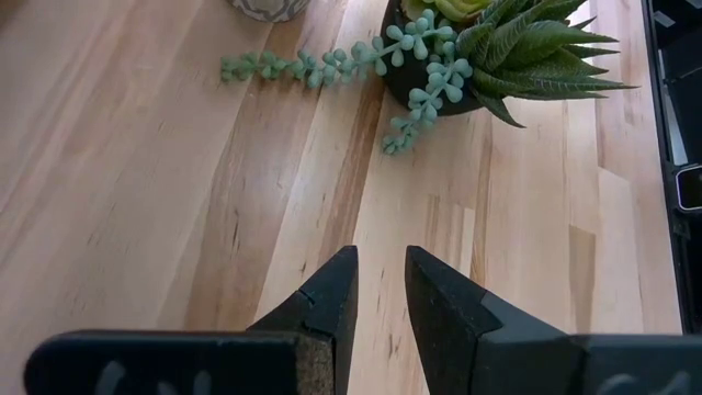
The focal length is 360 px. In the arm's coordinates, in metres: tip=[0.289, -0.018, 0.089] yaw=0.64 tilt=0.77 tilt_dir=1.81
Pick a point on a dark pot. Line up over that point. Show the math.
Dark pot: at (408, 79)
Spot straight below the gripper: (308, 291)
Offset right in the image ~ 0.048 m
Offset up in the image ~ 0.124 m
Image right, in the arm's axes = (cos(yaw), sin(yaw)) = (cos(0.64), sin(0.64)) = (0.802, 0.597)
Image up, in the arm's axes = (-sin(yaw), cos(yaw)) = (-0.597, 0.802)
Move = offset right * image right + offset up * image up = 0.048 * (0.802, 0.597) + 0.124 * (-0.597, 0.802) = (-0.036, 0.128) m
Goal = tip + move = (0.289, -0.018) + (-0.036, 0.128) = (0.253, 0.110) m
Length of the move = sqrt((-0.036)**2 + 0.128**2) = 0.133 m
Lined up already (within 0.02 m)? 0.133 >= 0.02, so no
